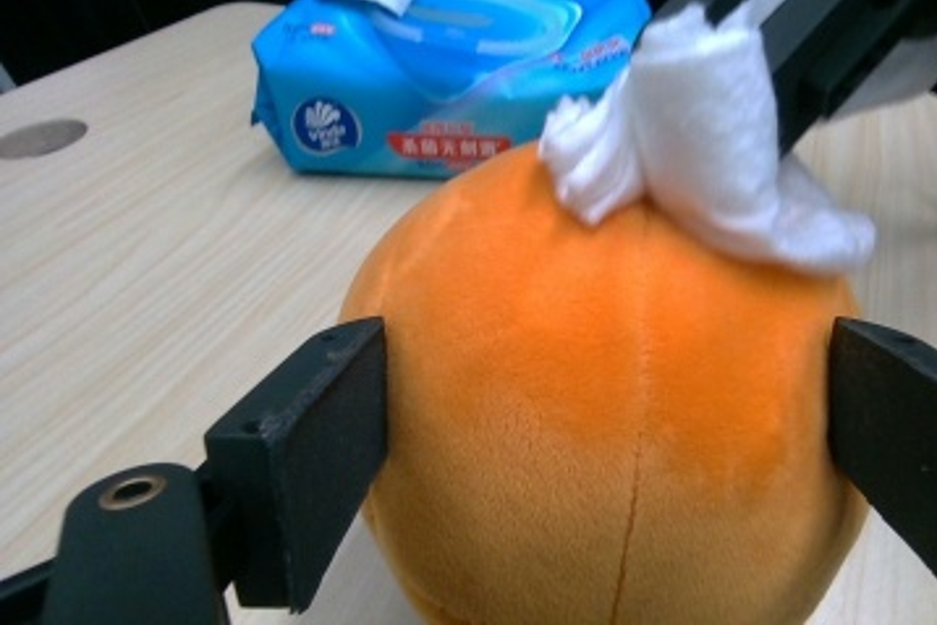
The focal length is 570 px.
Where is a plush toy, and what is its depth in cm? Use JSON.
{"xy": [611, 487], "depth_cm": 7.5}
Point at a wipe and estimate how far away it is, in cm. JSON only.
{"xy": [671, 139], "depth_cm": 8.7}
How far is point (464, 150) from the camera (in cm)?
27.9
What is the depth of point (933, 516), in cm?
7.0
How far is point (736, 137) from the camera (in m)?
0.084
